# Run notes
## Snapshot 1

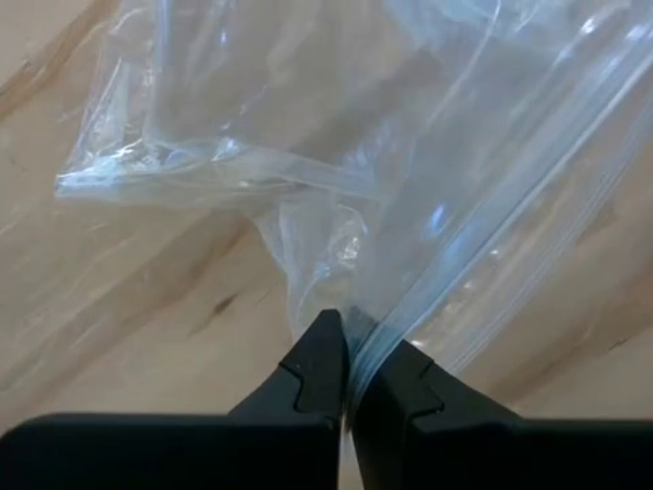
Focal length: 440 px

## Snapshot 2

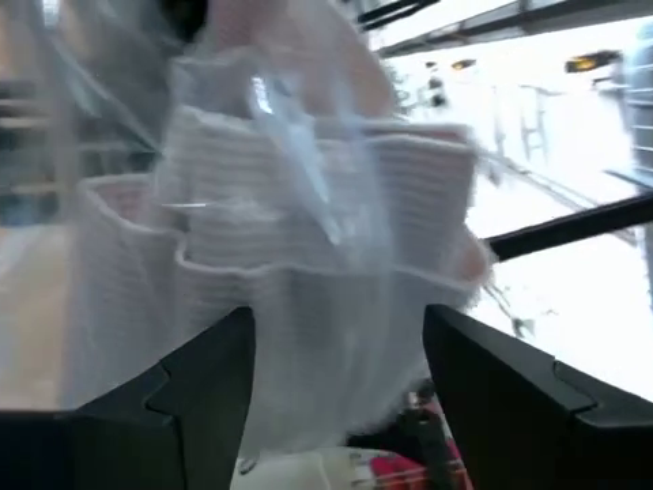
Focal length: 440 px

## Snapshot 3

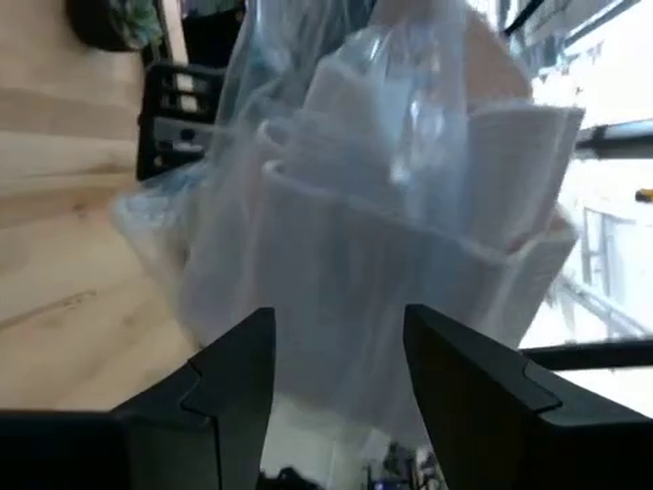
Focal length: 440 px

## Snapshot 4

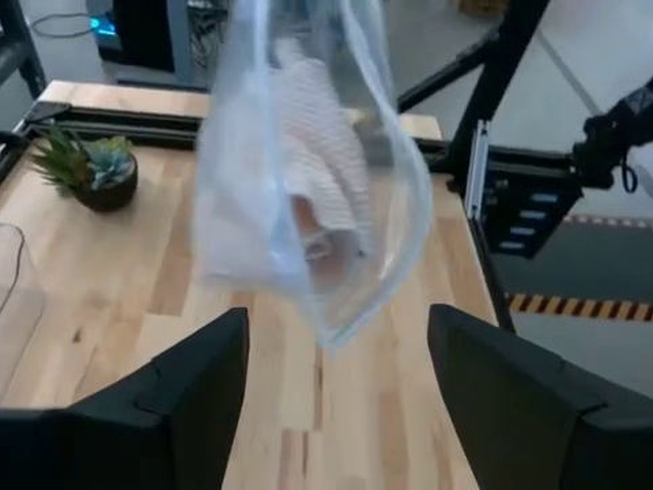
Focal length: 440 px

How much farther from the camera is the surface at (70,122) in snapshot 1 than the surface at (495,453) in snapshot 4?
8.3 cm

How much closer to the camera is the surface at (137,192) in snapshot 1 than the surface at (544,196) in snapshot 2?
392.2 cm

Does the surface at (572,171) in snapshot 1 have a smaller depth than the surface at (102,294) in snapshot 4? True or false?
true

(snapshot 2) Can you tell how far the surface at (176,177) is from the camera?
about 10.8 cm

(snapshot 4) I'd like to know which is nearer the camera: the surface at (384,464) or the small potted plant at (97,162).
the surface at (384,464)

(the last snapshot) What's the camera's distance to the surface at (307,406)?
about 48.7 cm

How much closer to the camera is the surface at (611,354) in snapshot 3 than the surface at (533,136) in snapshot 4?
202.7 cm

